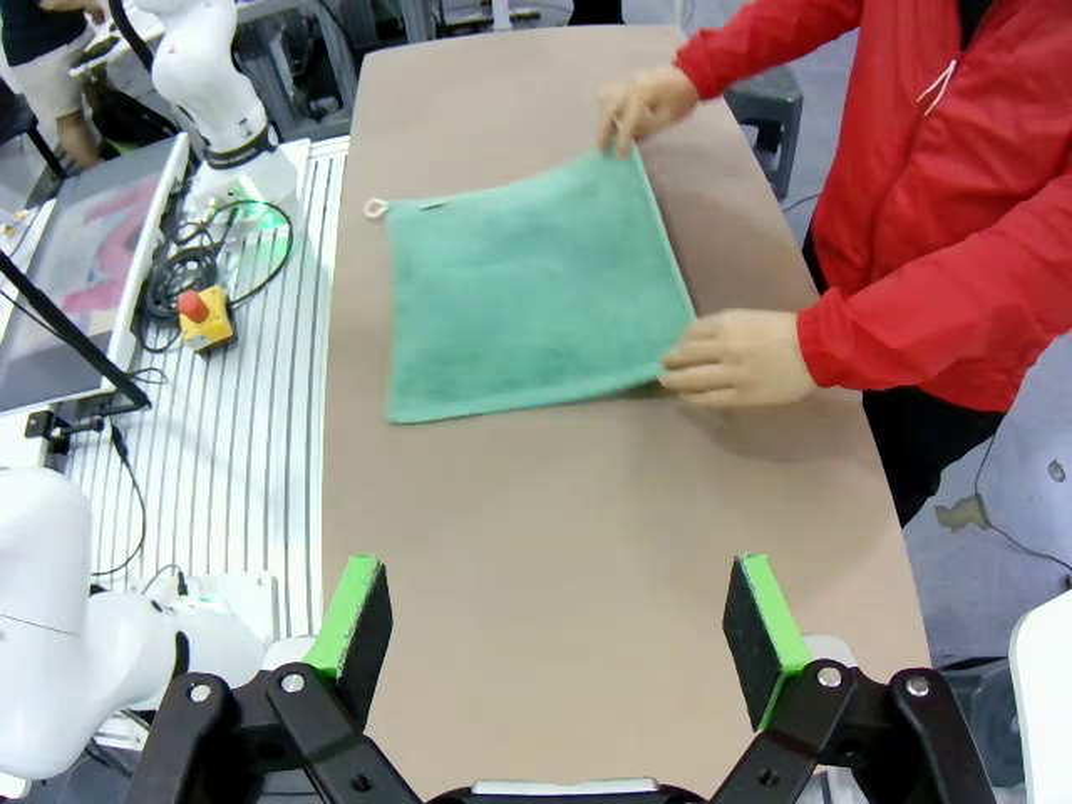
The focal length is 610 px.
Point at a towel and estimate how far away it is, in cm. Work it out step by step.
Position in the image: (526, 287)
Edge pixels: (393, 326), (674, 255)
Size in the image = sqrt((674 - 393)**2 + (326 - 255)**2) = 290 px
True size ~ 34.7 cm
Distance from the camera = focal length * true size / size in the image = 610 * 34.7 / 290 = 73.0 cm
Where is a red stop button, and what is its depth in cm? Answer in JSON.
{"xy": [201, 307], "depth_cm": 78.9}
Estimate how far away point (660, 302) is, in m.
0.688
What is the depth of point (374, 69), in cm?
93.8
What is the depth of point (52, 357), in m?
0.801
